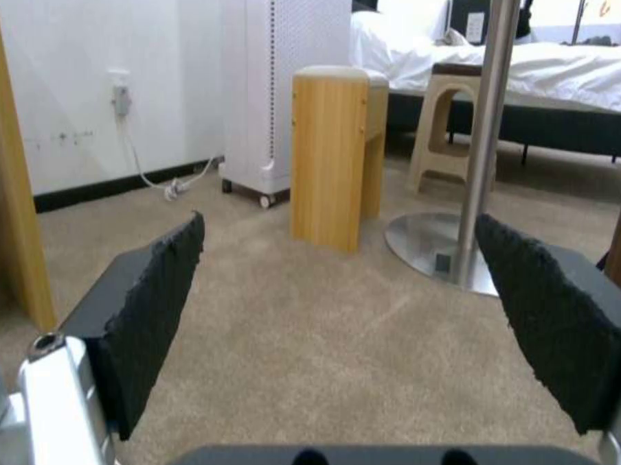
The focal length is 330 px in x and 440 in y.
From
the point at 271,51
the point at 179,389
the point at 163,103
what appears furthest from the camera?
the point at 163,103

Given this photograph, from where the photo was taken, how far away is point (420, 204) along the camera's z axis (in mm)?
1511

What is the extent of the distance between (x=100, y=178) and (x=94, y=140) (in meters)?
0.118

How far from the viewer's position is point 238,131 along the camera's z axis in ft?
4.518

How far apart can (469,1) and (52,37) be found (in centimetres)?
510.4

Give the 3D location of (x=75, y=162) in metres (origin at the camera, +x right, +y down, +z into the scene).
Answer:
(-0.910, -0.202, 1.284)

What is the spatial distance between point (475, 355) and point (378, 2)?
3.194 meters

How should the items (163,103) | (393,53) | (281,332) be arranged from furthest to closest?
(393,53)
(163,103)
(281,332)

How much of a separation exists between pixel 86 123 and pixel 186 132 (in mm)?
453

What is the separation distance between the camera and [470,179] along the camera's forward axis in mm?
1049

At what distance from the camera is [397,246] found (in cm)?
108.2

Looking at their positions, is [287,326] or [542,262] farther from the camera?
[287,326]

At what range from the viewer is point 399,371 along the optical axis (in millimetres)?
647

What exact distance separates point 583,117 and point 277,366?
194.8 centimetres

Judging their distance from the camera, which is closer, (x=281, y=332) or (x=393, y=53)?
(x=281, y=332)

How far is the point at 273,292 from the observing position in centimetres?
84.7

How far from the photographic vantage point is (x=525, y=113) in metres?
1.858

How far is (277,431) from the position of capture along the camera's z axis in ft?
1.735

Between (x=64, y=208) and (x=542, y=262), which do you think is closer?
(x=542, y=262)

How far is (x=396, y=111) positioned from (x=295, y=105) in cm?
144.6

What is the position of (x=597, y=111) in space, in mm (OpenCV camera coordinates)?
(1472, -465, 1668)

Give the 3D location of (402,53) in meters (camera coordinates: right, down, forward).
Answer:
(0.601, -0.881, 2.153)

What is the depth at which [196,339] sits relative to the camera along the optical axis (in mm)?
690
